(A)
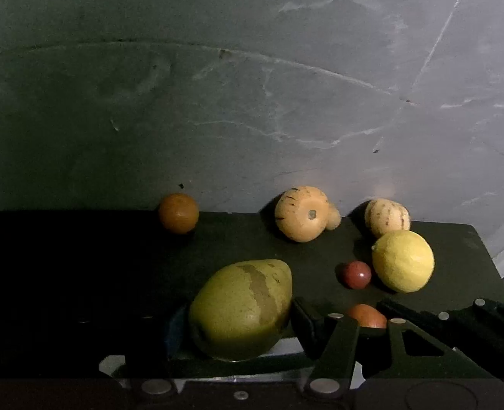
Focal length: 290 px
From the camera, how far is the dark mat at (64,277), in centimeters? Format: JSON {"estimate_cm": 16.6}
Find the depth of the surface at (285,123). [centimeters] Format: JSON {"estimate_cm": 19.2}
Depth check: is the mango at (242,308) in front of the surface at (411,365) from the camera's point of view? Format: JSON {"estimate": false}
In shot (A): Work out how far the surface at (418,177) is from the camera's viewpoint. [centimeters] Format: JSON {"estimate_cm": 26.5}
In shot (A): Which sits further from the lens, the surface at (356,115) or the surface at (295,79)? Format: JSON {"estimate": "surface at (356,115)"}
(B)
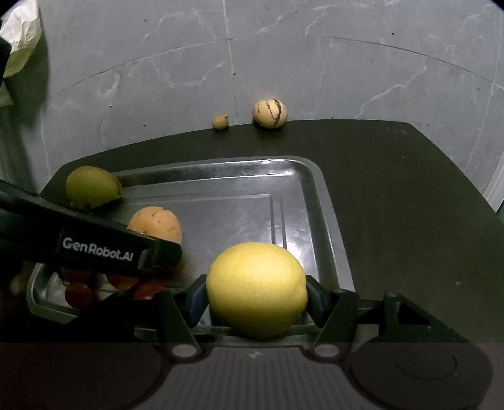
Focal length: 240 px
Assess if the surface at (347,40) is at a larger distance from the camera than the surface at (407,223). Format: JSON {"estimate": true}
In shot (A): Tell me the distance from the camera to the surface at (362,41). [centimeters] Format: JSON {"estimate_cm": 15.2}
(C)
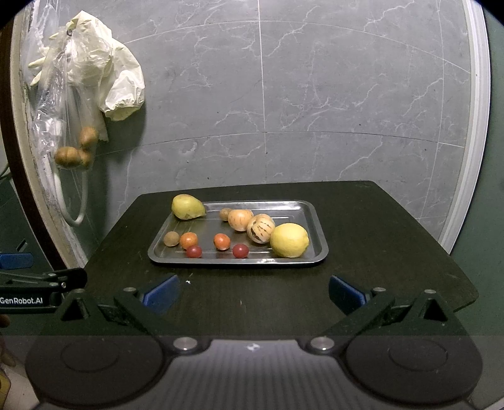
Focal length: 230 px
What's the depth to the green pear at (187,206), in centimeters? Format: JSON {"estimate_cm": 43.8}
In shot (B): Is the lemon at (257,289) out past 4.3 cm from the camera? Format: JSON {"estimate": true}
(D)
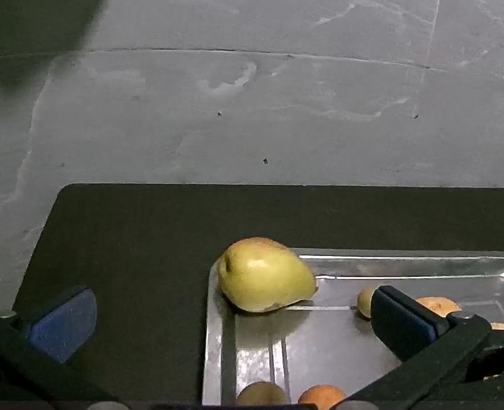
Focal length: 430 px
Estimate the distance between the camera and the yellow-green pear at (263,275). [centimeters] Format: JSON {"estimate_cm": 26.4}
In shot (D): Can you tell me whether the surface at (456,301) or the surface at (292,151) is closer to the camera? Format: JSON {"estimate": "surface at (456,301)"}
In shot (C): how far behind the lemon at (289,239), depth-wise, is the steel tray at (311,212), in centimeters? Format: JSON {"estimate_cm": 10.5}
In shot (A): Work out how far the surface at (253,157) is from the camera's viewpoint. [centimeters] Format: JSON {"estimate_cm": 21.0}
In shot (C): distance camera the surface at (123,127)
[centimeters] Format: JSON {"estimate_cm": 51.8}
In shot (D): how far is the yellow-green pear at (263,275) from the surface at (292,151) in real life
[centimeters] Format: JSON {"estimate_cm": 17.7}
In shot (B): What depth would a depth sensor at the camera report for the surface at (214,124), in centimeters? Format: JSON {"estimate_cm": 34.5}
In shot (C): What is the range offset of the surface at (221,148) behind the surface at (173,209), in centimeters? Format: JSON {"estimate_cm": 11.8}
